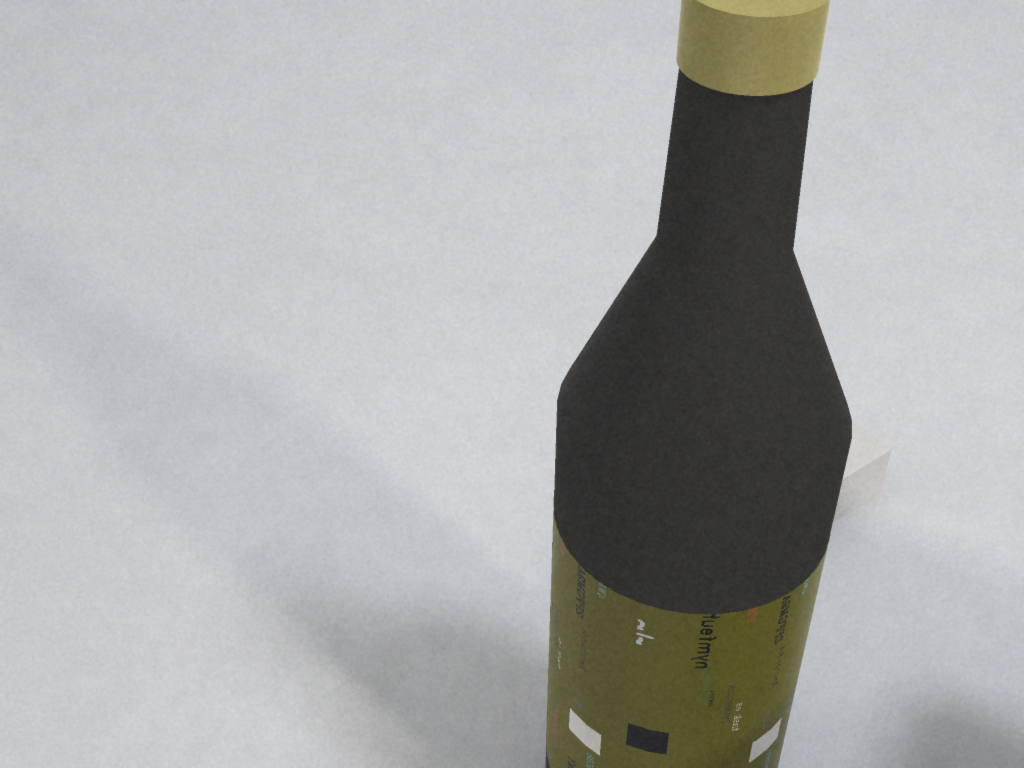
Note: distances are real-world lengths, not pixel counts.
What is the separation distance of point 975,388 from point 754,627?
340 mm

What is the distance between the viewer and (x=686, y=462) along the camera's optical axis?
313mm

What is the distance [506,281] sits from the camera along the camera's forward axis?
706 mm

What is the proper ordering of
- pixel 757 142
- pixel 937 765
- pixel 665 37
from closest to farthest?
pixel 757 142
pixel 937 765
pixel 665 37

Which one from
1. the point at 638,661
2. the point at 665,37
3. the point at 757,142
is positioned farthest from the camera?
the point at 665,37

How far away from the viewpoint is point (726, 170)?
0.927ft

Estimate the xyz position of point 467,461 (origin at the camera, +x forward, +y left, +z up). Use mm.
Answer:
(600, 20, -35)

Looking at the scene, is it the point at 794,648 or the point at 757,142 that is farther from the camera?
the point at 794,648

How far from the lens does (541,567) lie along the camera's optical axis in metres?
0.55

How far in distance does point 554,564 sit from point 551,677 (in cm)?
5.0

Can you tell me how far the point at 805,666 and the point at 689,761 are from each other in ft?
0.48

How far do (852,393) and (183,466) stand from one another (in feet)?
1.03

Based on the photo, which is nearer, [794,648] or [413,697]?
[794,648]

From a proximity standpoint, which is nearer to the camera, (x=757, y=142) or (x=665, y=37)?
(x=757, y=142)

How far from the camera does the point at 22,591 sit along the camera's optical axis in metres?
0.54

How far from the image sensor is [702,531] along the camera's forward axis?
320 mm

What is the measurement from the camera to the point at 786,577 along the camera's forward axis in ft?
1.11

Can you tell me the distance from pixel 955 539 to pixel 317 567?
10.59 inches

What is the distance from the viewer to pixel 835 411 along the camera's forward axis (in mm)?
327

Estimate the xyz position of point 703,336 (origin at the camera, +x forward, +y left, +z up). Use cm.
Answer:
(30.4, -4.4, 1.1)

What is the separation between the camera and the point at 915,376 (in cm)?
64.7

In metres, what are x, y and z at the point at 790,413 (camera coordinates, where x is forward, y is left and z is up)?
(0.313, -0.066, -0.007)

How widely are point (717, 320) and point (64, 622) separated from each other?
337mm
